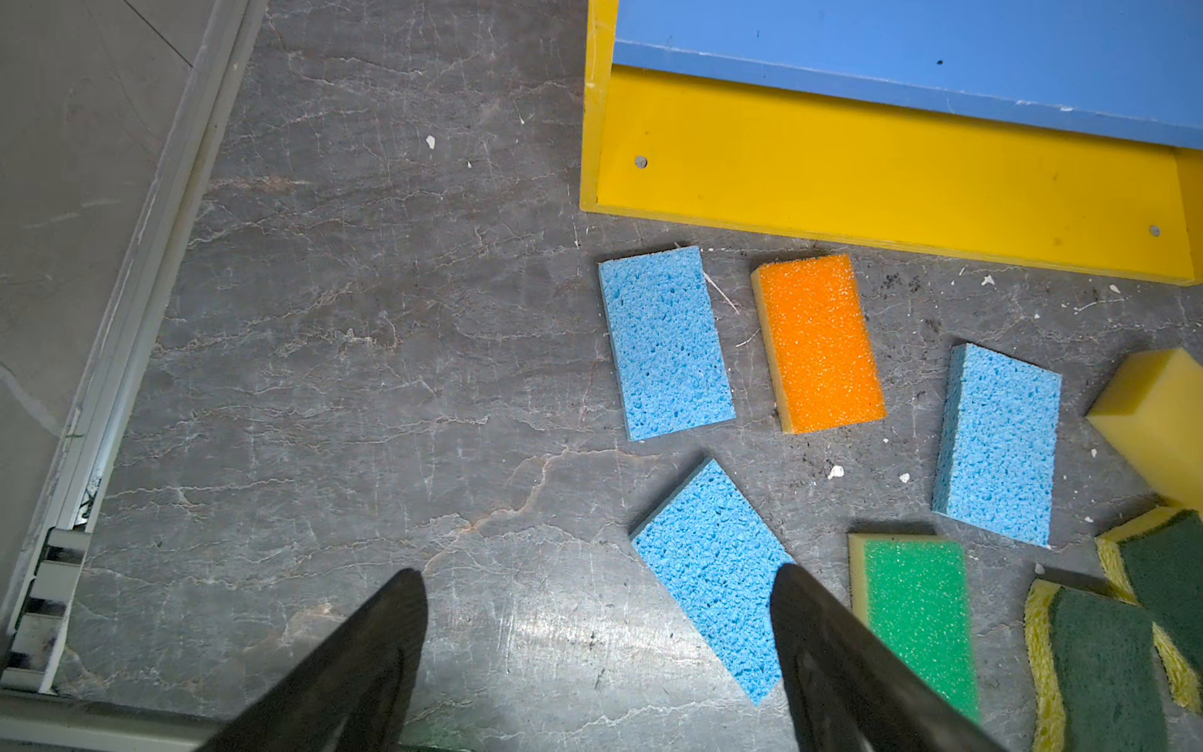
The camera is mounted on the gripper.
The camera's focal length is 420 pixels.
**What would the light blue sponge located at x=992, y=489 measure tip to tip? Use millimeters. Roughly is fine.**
Roughly 118 mm.

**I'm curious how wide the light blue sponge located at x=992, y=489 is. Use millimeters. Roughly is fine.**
It's about 80 mm across.

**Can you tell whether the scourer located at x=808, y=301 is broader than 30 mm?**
yes

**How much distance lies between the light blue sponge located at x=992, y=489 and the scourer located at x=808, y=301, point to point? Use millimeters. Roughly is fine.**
About 177 mm apart.

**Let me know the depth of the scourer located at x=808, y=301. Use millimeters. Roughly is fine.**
The scourer located at x=808, y=301 sits about 301 mm away.

